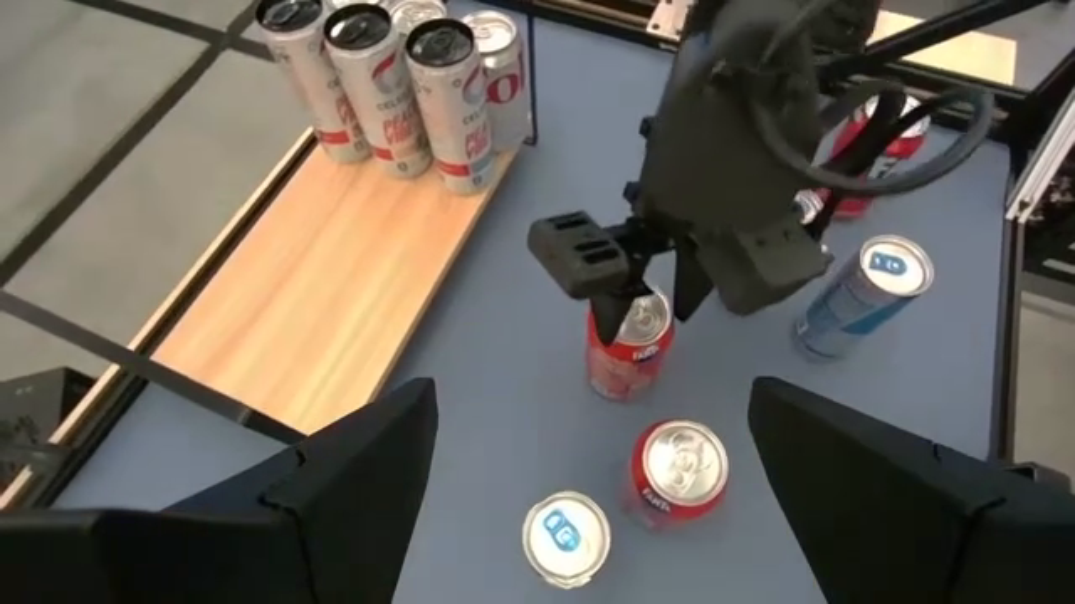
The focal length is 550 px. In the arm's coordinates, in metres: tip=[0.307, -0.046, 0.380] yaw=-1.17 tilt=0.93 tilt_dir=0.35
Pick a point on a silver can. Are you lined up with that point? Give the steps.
Silver can: at (565, 525)
Going straight down, the gripper lands at: (536, 571)
Offset right in the image ≈ 0.017 m
Offset up in the image ≈ 0.024 m
Image right, in the arm's axes = (cos(yaw), sin(yaw)) = (cos(-1.17), sin(-1.17)) = (0.390, -0.921)
Image up, in the arm's axes = (-sin(yaw), cos(yaw)) = (0.921, 0.390)
Move = offset right × image right + offset up × image up = 0.017 × (0.390, -0.921) + 0.024 × (0.921, 0.390) = (0.029, -0.006) m
New position = tip + move = (0.307, -0.046) + (0.029, -0.006) = (0.336, -0.052) m
Distance to move = √(0.029² + (-0.006)²) = 0.030 m
Lined up (within 0.02 m)? 0.030 ≥ 0.02, so no
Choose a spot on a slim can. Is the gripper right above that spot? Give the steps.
Slim can: at (886, 275)
Going straight down, the gripper lands at: (536, 571)
Offset right in the image ≈ 0.257 m
Offset up in the image ≈ 0.193 m
Image right, in the arm's axes = (cos(yaw), sin(yaw)) = (cos(-1.17), sin(-1.17)) = (0.390, -0.921)
Image up, in the arm's axes = (-sin(yaw), cos(yaw)) = (0.921, 0.390)
Move = offset right × image right + offset up × image up = 0.257 × (0.390, -0.921) + 0.193 × (0.921, 0.390) = (0.278, -0.161) m
New position = tip + move = (0.307, -0.046) + (0.278, -0.161) = (0.585, -0.207) m
Distance to move = √(0.278² + (-0.161)²) = 0.321 m
Lined up (within 0.02 m)? 0.321 ≥ 0.02, so no
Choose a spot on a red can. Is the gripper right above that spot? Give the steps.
Red can: at (622, 363)
Going straight down, the gripper lands at: (536, 571)
Offset right in the image ≈ 0.065 m
Offset up in the image ≈ 0.142 m
Image right, in the arm's axes = (cos(yaw), sin(yaw)) = (cos(-1.17), sin(-1.17)) = (0.390, -0.921)
Image up, in the arm's axes = (-sin(yaw), cos(yaw)) = (0.921, 0.390)
Move = offset right × image right + offset up × image up = 0.065 × (0.390, -0.921) + 0.142 × (0.921, 0.390) = (0.156, -0.004) m
New position = tip + move = (0.307, -0.046) + (0.156, -0.004) = (0.463, -0.050) m
Distance to move = √(0.156² + (-0.004)²) = 0.156 m
Lined up (within 0.02 m)? 0.156 ≥ 0.02, so no
